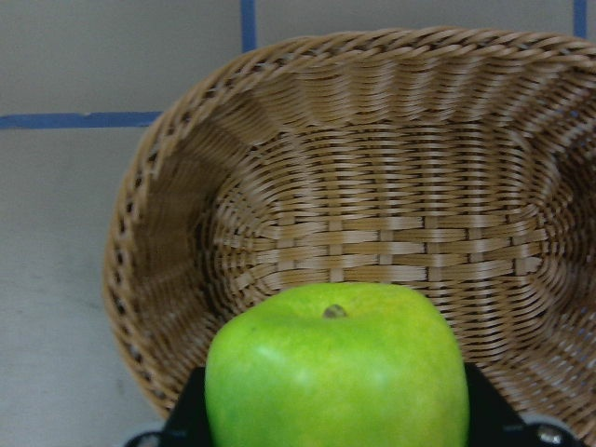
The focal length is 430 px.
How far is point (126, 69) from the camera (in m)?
0.285
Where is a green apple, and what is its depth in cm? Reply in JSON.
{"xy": [342, 363], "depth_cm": 12.0}
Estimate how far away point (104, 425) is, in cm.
29.1
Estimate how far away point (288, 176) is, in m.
0.288
